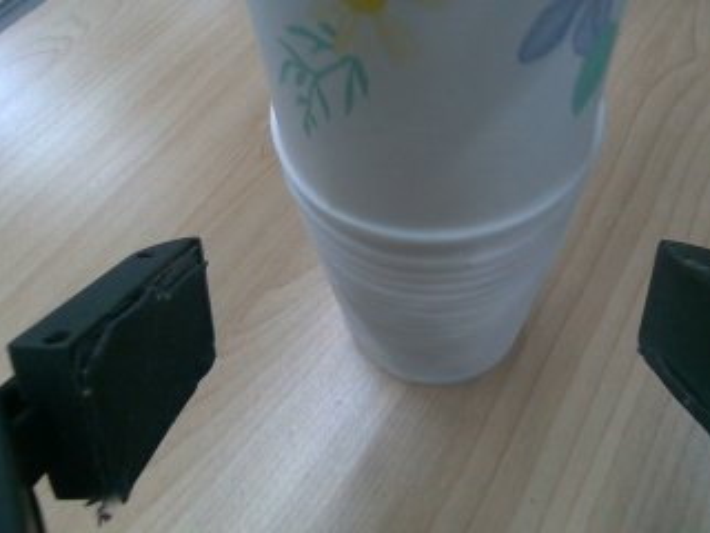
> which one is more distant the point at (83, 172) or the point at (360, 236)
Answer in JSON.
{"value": "point at (83, 172)"}
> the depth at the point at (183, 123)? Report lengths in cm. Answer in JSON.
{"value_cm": 26.4}
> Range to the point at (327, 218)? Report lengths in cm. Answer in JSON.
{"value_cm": 10.6}
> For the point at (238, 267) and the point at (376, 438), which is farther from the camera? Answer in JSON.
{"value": "point at (238, 267)"}
